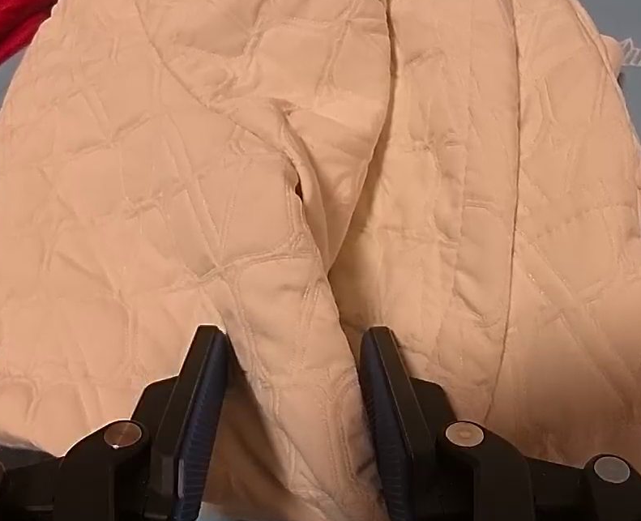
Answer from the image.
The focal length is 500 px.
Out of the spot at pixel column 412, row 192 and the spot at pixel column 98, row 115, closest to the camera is the spot at pixel column 412, row 192.
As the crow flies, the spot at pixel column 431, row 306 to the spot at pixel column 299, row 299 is 3 centimeters.
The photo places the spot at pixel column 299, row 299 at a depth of 10 centimeters.
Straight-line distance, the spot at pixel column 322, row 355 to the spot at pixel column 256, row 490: 4 centimeters.
